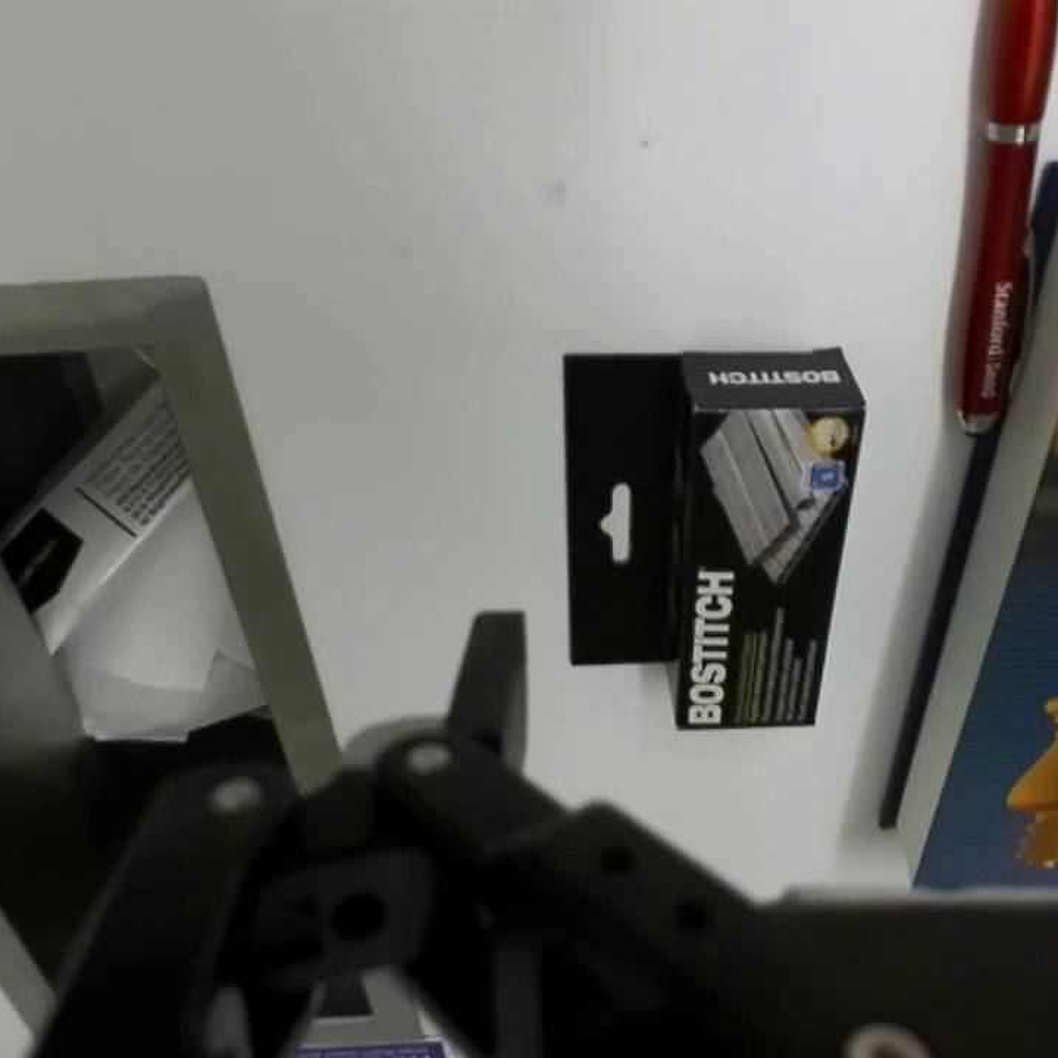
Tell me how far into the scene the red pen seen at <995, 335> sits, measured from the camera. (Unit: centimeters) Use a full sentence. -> In camera coordinates, the red pen seen at <995, 335> has a depth of 27.3 centimeters.
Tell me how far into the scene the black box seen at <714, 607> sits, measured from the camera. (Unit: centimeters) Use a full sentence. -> In camera coordinates, the black box seen at <714, 607> has a depth of 29.8 centimeters.
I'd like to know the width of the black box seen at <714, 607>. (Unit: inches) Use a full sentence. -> To grasp the black box seen at <714, 607>, the gripper must open about 3.1 inches.
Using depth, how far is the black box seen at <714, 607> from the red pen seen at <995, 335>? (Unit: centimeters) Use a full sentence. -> Measured in 3D, the distance from the black box seen at <714, 607> to the red pen seen at <995, 335> is 10.1 centimeters.
